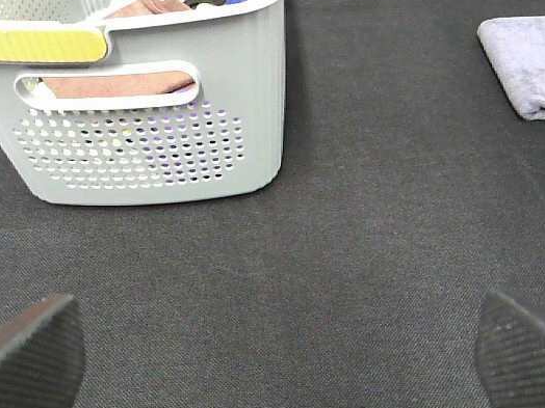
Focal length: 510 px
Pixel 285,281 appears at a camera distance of 39.4 cm.
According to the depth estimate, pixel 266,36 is 32.4 cm from the camera.
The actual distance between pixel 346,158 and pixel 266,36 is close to 17.5 cm.
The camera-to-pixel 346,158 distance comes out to 47.1 cm.
